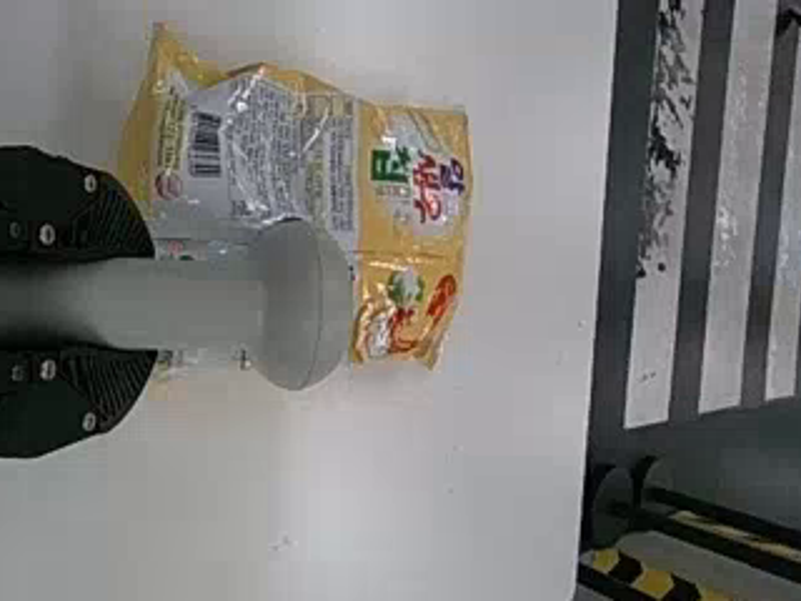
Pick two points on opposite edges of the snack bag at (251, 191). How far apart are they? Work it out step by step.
Actual span ≈ 21.4 cm
Opposite edges: (121, 154), (462, 252)
Span in the image = √((462 − 121)² + (252 − 154)²) = 355 px
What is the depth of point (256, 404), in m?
0.35
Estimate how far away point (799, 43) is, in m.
3.12
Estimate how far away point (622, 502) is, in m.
2.09
